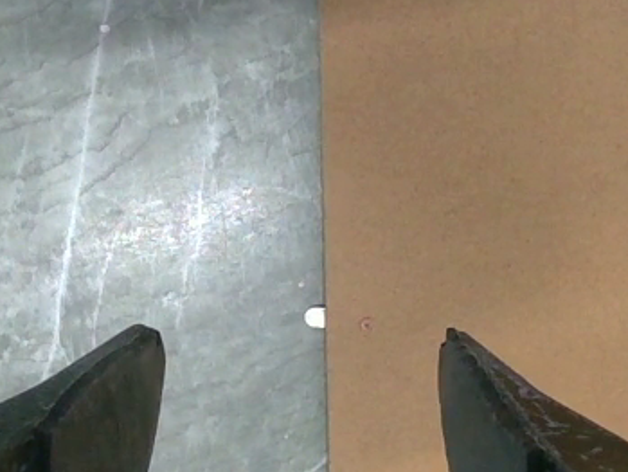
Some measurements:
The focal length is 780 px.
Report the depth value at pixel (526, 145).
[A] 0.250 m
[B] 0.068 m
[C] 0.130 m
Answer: A
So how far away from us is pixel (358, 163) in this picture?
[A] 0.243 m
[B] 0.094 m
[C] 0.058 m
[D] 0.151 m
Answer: A
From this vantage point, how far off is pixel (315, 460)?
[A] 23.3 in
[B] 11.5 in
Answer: B
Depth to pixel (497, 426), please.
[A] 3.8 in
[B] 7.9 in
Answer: A
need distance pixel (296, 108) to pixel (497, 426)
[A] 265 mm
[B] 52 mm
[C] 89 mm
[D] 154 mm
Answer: D
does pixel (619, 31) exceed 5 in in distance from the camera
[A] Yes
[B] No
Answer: A
